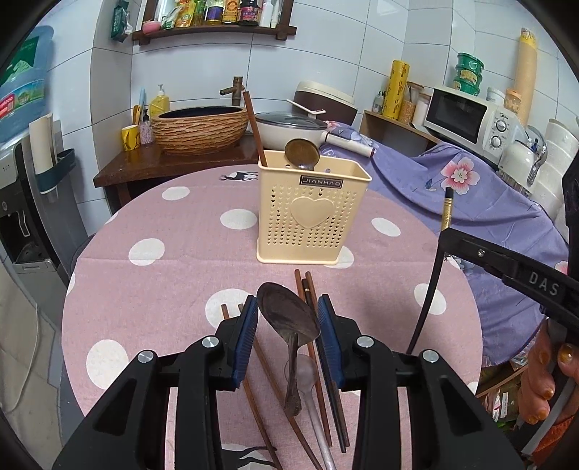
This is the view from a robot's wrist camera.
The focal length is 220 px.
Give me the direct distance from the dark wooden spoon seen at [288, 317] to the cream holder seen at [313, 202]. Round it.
I get 0.19 m.

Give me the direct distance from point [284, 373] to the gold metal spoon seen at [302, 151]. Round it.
I get 0.27 m.

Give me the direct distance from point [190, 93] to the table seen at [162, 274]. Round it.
I get 0.96 m.

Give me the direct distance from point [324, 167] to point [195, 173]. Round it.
I get 0.41 m.

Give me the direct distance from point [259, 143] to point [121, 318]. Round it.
I get 0.29 m.

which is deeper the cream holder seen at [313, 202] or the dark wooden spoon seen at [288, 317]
The more distant is the cream holder.

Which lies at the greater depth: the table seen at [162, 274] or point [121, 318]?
the table seen at [162, 274]

